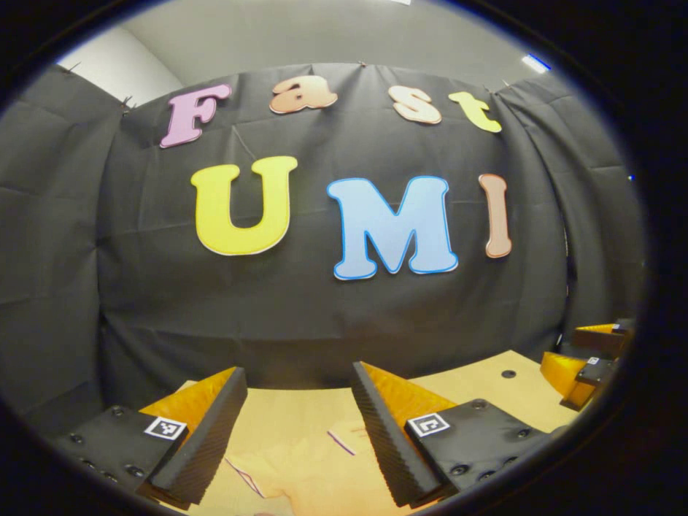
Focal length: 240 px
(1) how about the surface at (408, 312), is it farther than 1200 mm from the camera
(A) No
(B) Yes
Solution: A
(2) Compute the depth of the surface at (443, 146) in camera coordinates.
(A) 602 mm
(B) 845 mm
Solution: B
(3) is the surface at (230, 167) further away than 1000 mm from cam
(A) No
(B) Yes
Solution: A
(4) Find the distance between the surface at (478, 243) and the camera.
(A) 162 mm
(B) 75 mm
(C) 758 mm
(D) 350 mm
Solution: C
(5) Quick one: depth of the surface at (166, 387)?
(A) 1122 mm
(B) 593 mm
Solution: B
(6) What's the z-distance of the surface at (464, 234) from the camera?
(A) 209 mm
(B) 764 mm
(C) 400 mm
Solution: B
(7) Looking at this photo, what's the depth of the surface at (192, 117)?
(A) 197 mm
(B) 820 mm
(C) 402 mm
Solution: B
